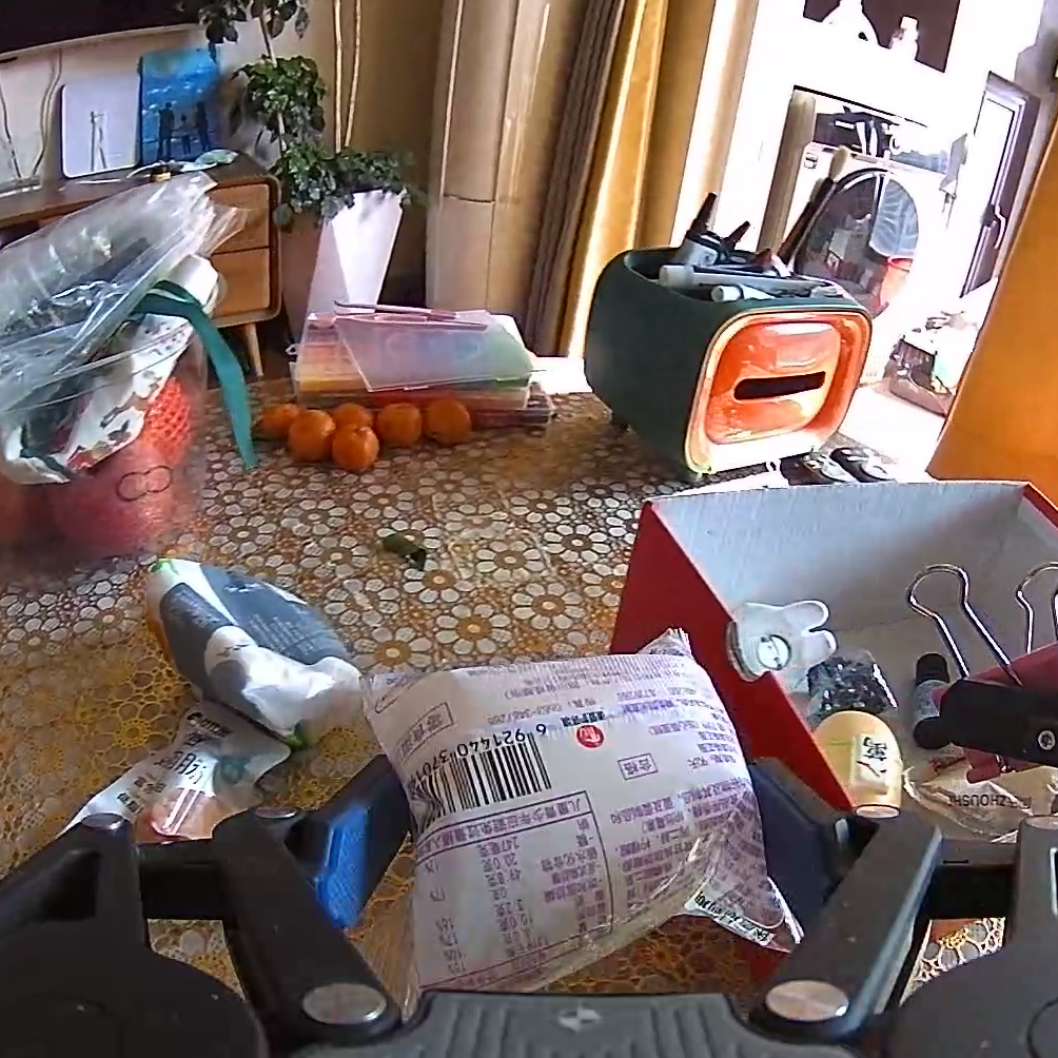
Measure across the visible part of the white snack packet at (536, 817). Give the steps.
True span ≈ 5.6 cm
Edge pixels: (415, 838), (750, 782)
Span in the image = sqrt((750 - 415)^2 + (838 - 782)^2) = 340 px
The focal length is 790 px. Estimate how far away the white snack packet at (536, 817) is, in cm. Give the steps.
Distance from the camera = focal length * true span / span in the image = 790 * 5.6 / 340 = 13.0 cm
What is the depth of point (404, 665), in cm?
41.1
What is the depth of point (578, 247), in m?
1.640
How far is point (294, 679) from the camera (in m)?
0.319
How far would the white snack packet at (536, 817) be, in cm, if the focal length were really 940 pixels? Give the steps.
Distance from the camera = focal length * true span / span in the image = 940 * 5.6 / 340 = 15.5 cm
